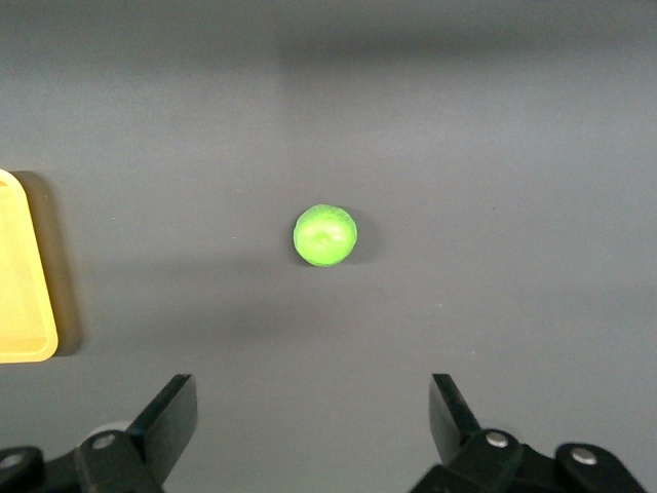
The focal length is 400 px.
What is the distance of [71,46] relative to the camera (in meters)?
0.47

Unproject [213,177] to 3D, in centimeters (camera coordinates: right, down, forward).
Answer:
(-15.0, -9.0, 50.5)

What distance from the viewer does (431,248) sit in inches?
20.43

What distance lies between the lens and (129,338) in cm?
55.9

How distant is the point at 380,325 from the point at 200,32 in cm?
43.1

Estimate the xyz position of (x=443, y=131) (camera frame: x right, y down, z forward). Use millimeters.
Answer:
(138, -142, 486)

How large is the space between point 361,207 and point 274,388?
288mm

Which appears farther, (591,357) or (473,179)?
(591,357)

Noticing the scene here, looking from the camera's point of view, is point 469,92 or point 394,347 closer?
point 469,92

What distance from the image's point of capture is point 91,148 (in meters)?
0.50

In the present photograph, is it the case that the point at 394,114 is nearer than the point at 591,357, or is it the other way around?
the point at 394,114

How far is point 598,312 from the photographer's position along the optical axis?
0.53m

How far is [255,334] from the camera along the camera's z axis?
553mm

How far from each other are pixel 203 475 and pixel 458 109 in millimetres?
640

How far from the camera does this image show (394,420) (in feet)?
1.90

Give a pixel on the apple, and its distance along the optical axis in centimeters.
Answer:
(325, 235), 44.8 centimeters

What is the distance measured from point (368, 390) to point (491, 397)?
177mm

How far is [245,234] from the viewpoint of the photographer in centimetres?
52.1
